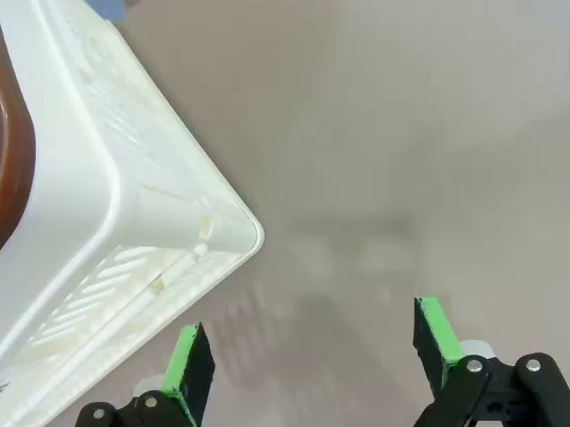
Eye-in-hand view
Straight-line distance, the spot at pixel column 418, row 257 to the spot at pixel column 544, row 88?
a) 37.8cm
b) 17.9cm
b)

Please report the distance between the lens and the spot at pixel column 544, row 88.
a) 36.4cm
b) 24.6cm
b)

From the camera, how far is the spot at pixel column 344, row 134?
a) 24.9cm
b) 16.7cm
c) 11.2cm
a)

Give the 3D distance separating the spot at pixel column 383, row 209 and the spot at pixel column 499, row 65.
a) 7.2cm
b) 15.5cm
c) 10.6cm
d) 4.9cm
b)

